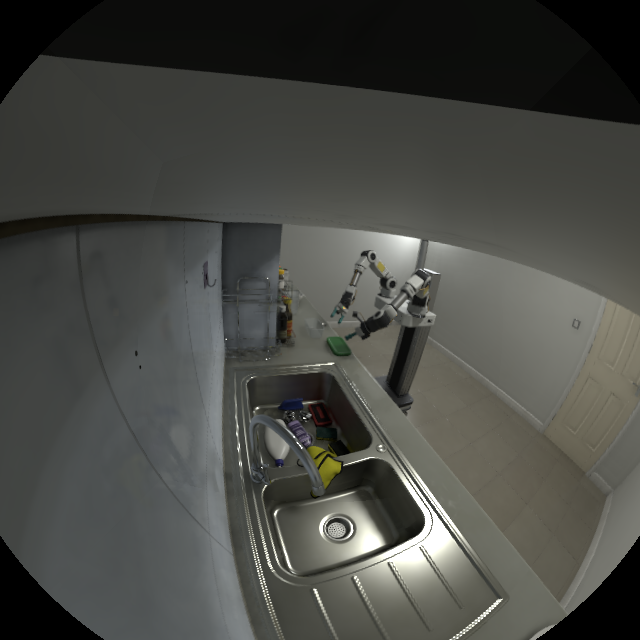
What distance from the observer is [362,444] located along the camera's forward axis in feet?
2.379

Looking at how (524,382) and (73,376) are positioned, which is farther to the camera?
(524,382)

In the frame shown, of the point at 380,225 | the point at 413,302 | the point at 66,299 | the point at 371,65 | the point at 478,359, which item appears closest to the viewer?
the point at 371,65

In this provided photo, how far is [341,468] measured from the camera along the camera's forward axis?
0.551 m

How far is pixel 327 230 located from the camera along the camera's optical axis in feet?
9.707

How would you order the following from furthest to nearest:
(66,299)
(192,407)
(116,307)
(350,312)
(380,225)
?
(350,312) > (192,407) > (380,225) > (116,307) > (66,299)

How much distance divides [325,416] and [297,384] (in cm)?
18.6

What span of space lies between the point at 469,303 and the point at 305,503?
2.993 meters

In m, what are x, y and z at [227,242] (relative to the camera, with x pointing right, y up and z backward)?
(-0.375, 0.314, -0.857)

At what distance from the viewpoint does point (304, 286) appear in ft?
10.425

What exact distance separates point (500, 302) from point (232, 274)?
9.183 feet

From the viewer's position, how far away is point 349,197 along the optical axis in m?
0.065

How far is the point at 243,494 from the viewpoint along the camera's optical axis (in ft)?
1.430

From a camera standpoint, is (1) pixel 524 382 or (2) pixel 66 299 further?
(1) pixel 524 382

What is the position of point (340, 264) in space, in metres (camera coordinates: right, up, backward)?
(0.289, 0.784, -3.213)

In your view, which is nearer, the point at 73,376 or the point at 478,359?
the point at 73,376

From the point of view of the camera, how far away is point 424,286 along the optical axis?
1062 millimetres

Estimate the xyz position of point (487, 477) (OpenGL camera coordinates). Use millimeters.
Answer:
(1303, -1226, -1178)

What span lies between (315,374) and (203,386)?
630mm

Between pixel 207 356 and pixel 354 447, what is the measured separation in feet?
2.021

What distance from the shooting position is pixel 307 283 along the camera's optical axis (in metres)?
3.174

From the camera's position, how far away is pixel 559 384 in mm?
1388

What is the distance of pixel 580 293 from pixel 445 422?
6.177ft
